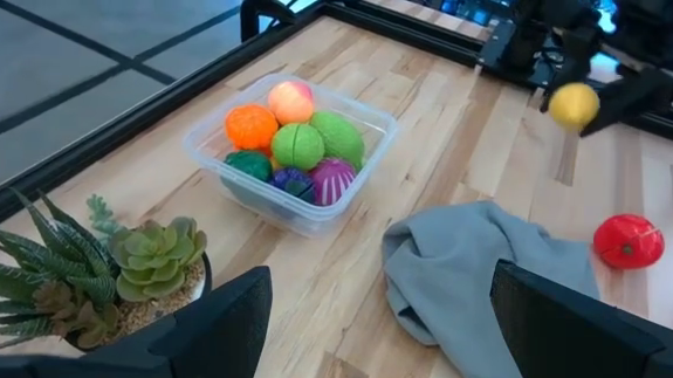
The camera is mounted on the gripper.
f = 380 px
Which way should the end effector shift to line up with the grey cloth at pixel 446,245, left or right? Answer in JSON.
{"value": "right"}
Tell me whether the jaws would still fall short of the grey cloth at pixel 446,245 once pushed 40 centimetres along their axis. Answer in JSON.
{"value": false}
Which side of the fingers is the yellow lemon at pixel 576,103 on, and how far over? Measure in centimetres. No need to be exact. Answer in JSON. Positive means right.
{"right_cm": 21}
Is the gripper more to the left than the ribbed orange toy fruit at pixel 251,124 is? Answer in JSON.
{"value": false}
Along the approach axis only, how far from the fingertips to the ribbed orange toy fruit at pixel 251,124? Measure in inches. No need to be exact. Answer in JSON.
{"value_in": 11}
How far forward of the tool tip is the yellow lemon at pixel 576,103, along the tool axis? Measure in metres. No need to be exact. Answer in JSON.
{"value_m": 0.28}
